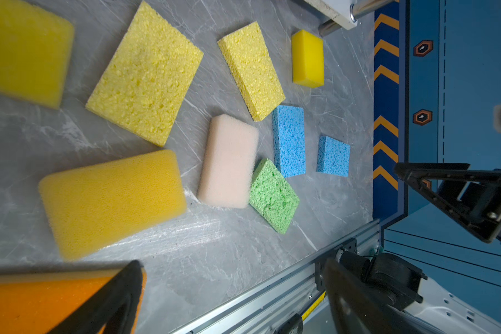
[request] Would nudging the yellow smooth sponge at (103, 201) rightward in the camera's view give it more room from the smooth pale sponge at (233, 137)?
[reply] No.
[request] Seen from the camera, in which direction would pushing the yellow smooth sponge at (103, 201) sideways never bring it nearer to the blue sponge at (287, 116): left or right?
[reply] Left.
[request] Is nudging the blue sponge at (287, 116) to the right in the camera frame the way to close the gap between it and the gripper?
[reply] No.
